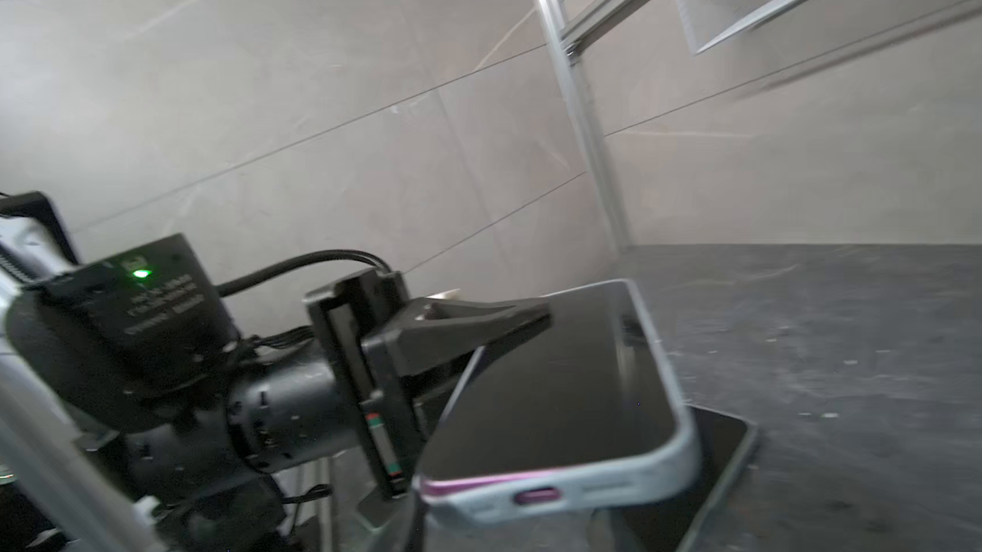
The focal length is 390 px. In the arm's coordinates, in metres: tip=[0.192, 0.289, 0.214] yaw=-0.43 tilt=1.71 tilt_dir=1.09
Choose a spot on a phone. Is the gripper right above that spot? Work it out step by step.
Phone: pixel (566, 428)
Going straight down, the gripper lands at: (502, 516)
Gap right in the image ≈ 0.021 m
Gap up in the image ≈ 0.014 m
Image right, in the arm's axes = (cos(yaw), sin(yaw)) = (cos(-0.43), sin(-0.43)) = (0.909, -0.417)
Image up, in the arm's axes = (-sin(yaw), cos(yaw)) = (0.417, 0.909)
Move = gap right × image right + gap up × image up = 0.021 × (0.909, -0.417) + 0.014 × (0.417, 0.909) = (0.025, 0.004) m
New position = tip + move = (0.192, 0.289) + (0.025, 0.004) = (0.217, 0.293) m
Distance to move = √(0.025² + 0.004²) = 0.025 m
Lined up (within 0.02 m)? 0.025 ≥ 0.02, so no
